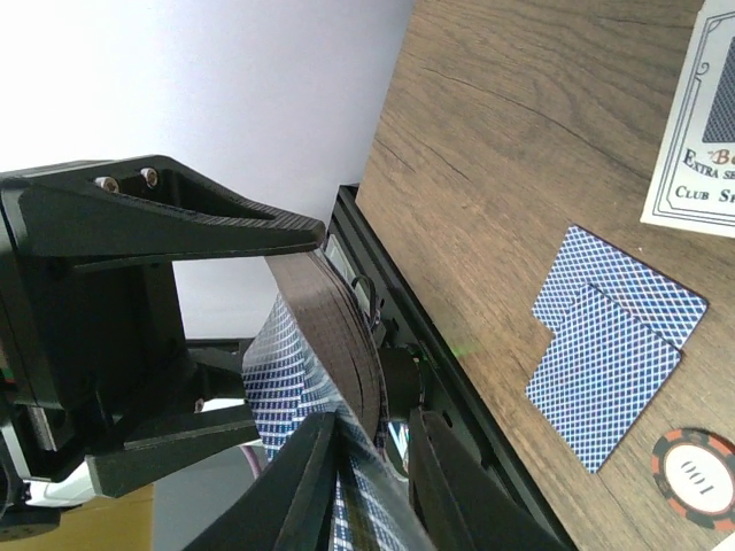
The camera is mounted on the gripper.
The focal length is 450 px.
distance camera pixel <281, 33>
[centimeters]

It's about 47.5 centimeters away.

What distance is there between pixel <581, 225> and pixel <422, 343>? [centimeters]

Roughly 17.8 centimeters.

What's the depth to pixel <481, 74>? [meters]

Depth: 0.341 meters.

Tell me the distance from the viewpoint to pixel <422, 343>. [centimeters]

It's about 39.0 centimeters away.

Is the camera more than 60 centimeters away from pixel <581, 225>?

No.

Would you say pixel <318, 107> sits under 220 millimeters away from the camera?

No.

